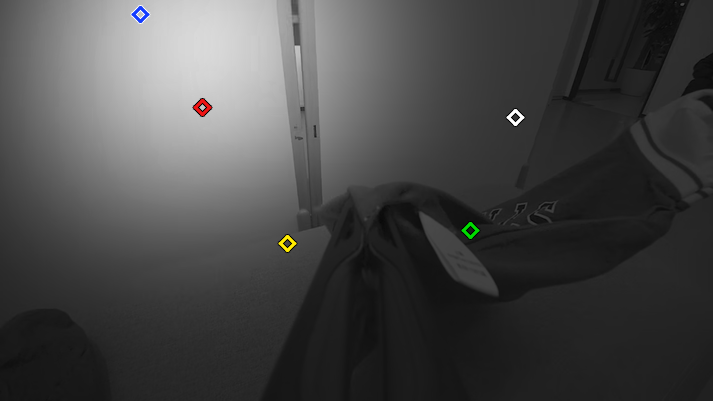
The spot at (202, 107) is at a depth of 61.6 cm.
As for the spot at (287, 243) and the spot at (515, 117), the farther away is the spot at (515, 117).
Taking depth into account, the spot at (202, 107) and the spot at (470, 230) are 66.6 cm apart.
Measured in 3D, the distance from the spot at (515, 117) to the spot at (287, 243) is 100.4 cm.
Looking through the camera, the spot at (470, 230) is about 13.6 cm away.
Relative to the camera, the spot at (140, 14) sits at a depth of 49.9 cm.
